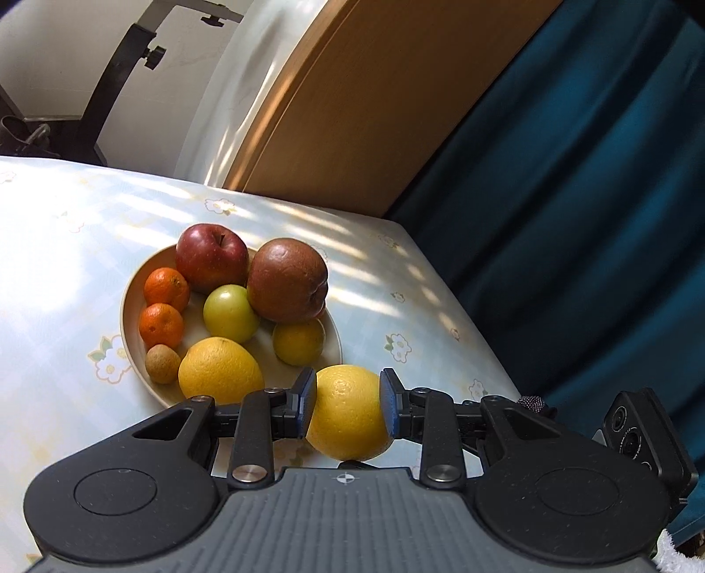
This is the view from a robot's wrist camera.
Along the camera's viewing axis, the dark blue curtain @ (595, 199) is 44 cm out.
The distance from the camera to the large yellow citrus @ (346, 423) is 14 cm.
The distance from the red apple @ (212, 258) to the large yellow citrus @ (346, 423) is 17 cm.
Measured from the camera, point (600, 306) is 46 cm away.
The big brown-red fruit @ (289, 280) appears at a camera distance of 23 cm.
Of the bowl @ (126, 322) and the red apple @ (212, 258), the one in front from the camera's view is the bowl.
